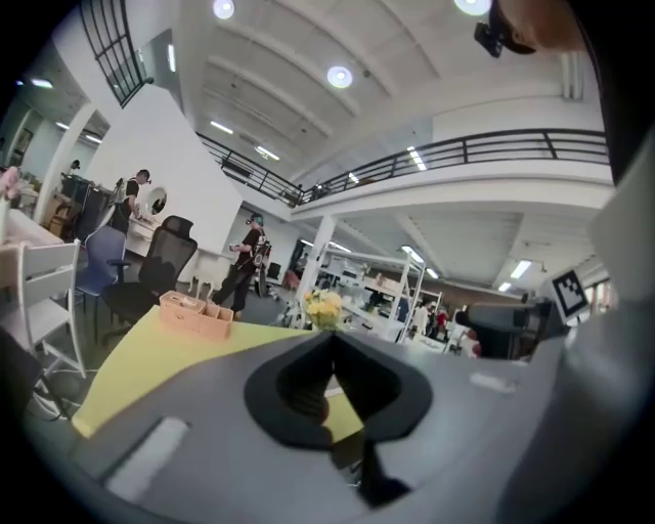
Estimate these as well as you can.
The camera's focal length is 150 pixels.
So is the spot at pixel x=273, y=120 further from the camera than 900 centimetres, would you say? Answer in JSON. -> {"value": false}
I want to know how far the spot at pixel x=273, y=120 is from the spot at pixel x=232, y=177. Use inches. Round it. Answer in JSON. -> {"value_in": 116}
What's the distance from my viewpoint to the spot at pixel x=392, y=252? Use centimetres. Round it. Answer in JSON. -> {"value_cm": 533}
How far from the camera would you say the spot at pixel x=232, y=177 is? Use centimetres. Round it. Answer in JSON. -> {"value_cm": 409}
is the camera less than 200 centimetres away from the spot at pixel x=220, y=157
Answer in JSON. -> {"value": false}
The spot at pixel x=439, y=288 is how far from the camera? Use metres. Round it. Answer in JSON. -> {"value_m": 5.17}
